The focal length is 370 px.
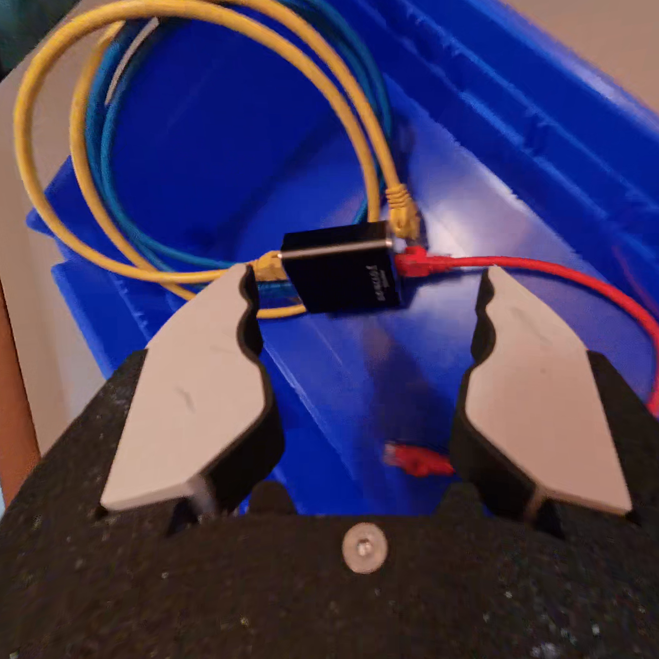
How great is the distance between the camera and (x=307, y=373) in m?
0.253

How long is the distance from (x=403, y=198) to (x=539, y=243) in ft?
0.260

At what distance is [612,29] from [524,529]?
0.254 m

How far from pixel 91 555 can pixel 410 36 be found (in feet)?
0.681

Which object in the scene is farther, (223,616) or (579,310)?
(579,310)

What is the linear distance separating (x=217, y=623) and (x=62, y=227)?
0.684ft

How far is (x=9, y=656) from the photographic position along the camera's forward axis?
0.052 m

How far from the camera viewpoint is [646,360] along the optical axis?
0.168 meters

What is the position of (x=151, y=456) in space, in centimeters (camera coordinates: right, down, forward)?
(-3.0, 2.1, 7.0)

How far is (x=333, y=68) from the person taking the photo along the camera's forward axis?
0.519 feet

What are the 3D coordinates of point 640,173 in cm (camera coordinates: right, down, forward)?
(9.9, -5.0, 10.1)

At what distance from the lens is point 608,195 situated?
121 mm

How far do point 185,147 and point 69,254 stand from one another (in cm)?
8.6

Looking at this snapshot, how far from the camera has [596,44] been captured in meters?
0.170

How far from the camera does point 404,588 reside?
1.89 inches

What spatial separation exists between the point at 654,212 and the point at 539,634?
0.130m

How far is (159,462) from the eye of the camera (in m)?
0.069

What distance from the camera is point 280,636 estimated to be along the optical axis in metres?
0.046

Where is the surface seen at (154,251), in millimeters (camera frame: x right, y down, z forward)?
(-97, -47, 216)
